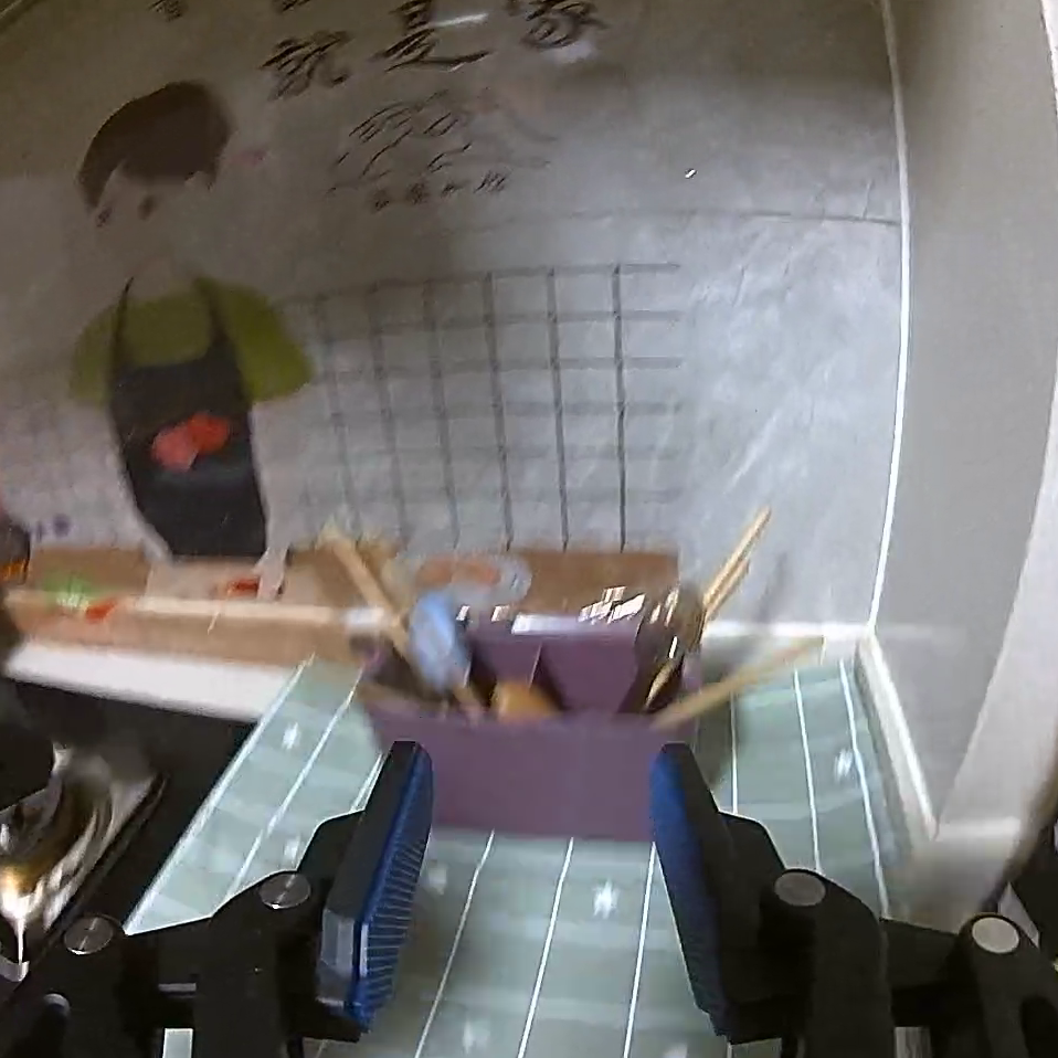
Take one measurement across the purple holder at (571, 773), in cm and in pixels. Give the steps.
Actual size: about 17.2 cm
Edge pixels: (370, 719), (685, 738)
Size in the image = sqrt((685 - 370)^2 + (738 - 719)^2) = 316 px
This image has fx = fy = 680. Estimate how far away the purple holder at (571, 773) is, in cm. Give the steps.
Depth = focal length * actual size / size in the image = 680 * 17.2 / 316 = 37.0 cm
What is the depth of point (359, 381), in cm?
45.2
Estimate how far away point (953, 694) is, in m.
0.300
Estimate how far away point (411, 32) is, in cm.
32.3
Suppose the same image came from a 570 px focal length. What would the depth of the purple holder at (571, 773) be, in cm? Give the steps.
Depth = focal length * actual size / size in the image = 570 * 17.2 / 316 = 31.0 cm
